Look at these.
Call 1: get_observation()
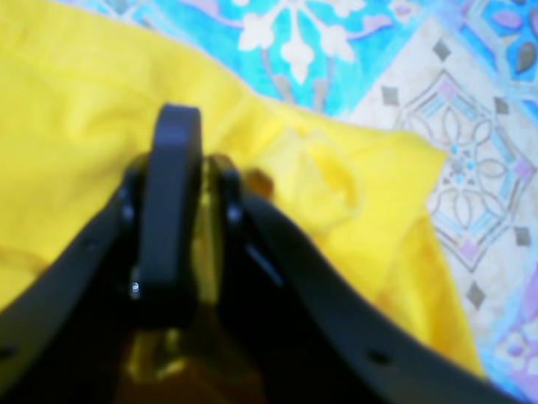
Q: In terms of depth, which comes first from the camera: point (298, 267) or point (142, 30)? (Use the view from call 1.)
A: point (298, 267)
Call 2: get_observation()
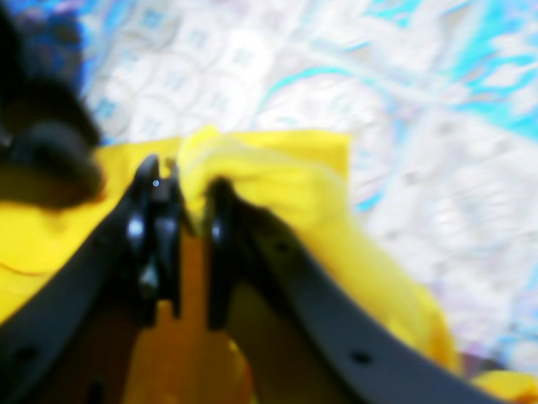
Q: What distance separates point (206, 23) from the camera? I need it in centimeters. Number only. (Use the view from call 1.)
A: 14.2
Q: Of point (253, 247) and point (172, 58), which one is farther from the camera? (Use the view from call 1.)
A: point (172, 58)
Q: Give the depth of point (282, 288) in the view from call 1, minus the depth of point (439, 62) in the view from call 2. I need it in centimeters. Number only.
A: -17.2
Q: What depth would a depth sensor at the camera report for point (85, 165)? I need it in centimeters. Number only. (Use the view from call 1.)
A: 10.5
